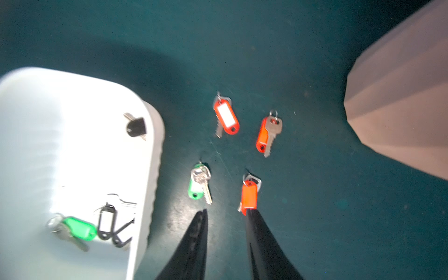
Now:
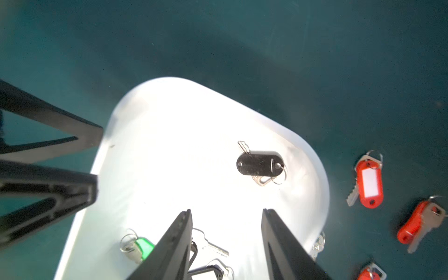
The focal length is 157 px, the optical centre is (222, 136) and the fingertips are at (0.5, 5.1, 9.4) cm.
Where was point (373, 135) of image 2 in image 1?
[219, 81]
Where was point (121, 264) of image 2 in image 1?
[54, 245]
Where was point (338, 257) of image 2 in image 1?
[226, 179]
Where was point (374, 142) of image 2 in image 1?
[221, 86]
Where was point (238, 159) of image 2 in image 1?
[127, 126]
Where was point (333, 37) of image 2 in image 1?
[169, 18]
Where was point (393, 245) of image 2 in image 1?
[258, 156]
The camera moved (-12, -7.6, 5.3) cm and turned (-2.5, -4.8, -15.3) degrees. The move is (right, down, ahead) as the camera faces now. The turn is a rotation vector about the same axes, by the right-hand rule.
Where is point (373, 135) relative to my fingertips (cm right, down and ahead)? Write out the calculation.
Match in image 1: (219, 81)
Lens distortion: small
With the camera's turn undone = (219, 81) rotated by (2.5, 4.8, 15.3) degrees = (248, 76)
Parallax in x = 248 - 373 = -125 px
Pixels from centre = 248 - 222 = 26 px
Depth = (focal length × move right - pixels from centre × move ahead) / parallax = (157 × (-12) - 26 × 5.3) / (-125) = (-1884 - 137.8) / (-125) = -2021.8 / (-125) = 16.2 cm
Right of the camera = (x - centre x) × depth / focal length = (373 - 222) × 16.2 / 157 = 15.6 cm
Down from the camera = (y - centre y) × depth / focal length = (135 - 136) × 16.2 / 157 = -0.1 cm
From the fingertips = (right, down, depth) - fingertips = (15.6, -0.1, 16.2) - (0.5, 5.1, 9.4) = (15.1, -5.2, 6.8) cm
If I closed now, would that point be between the fingertips? no
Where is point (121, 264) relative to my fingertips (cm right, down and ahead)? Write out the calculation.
Match in image 1: (54, 245)
Lens distortion: small
With the camera's turn undone = (54, 245) rotated by (2.5, 4.8, 15.3) degrees = (64, 186)
Parallax in y = 186 - 264 = -78 px
Pixels from centre = 186 - 136 = 50 px
Depth = (focal length × move down - pixels from centre × move ahead) / parallax = (157 × (-7.6) - 50 × 5.3) / (-78) = (-1193.2 - 265) / (-78) = -1458.2 / (-78) = 18.7 cm
Right of the camera ≈ -12.1 cm
Down from the camera ≈ 14.3 cm
From the fingertips = (right, down, depth) - fingertips = (-12.1, 14.3, 18.7) - (0.5, 5.1, 9.4) = (-12.6, 9.2, 9.3) cm
If I closed now, would that point be between the fingertips? no
